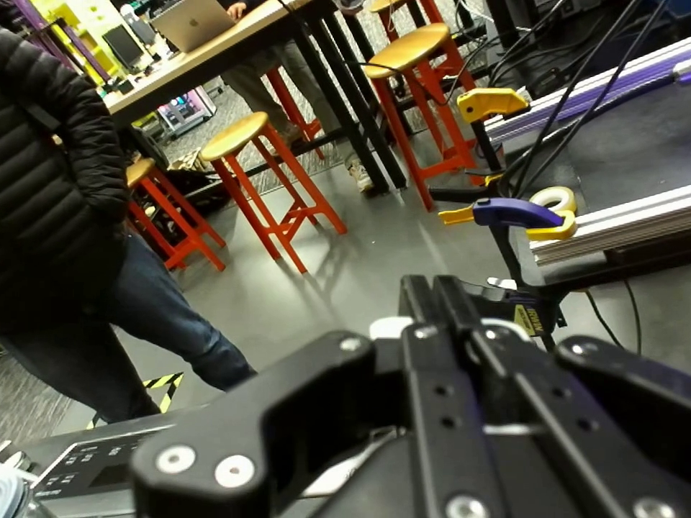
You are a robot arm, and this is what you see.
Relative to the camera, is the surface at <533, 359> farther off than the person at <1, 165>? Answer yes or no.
No.
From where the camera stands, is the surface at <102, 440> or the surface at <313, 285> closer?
The surface at <102, 440>.
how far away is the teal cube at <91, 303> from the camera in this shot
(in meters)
I can't see the teal cube here.
